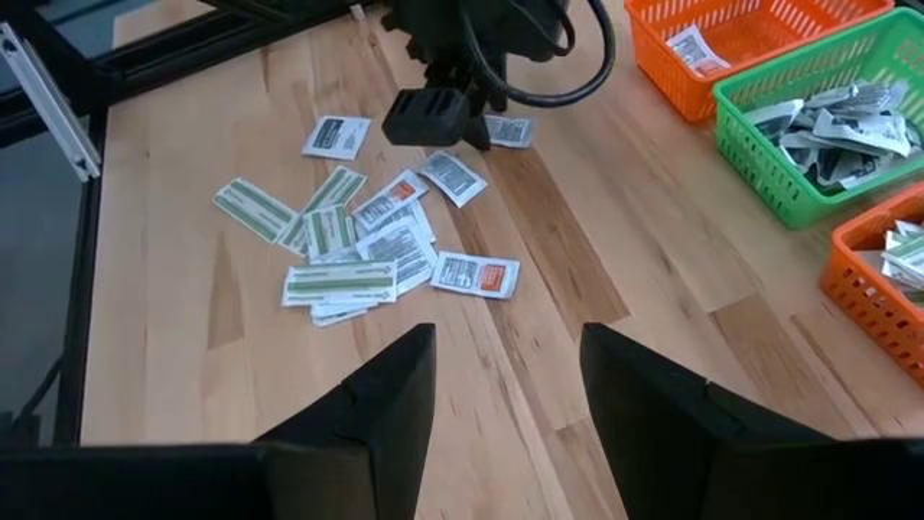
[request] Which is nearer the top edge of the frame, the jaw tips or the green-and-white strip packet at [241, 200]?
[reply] The green-and-white strip packet at [241, 200] is closer to the top edge than the jaw tips.
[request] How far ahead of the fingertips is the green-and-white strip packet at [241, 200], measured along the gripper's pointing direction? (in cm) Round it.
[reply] 32 centimeters forward.
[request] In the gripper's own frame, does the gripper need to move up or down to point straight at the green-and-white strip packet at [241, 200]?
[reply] It's down in the gripper's frame.
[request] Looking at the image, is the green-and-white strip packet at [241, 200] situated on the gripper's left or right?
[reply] Left, that's it.
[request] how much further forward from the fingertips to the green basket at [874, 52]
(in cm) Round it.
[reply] 28 centimeters in the pointing direction.
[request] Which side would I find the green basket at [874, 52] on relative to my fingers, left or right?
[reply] Confirmed: right.
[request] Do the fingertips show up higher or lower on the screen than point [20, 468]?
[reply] In the image, the fingertips appear higher than point [20, 468].
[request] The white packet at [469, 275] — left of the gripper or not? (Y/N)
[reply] Y
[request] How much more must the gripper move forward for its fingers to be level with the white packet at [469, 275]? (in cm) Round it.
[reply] I'd say 23 centimeters.
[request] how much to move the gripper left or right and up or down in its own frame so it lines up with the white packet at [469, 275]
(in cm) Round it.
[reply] Go 1 centimeter left and 8 centimeters down.
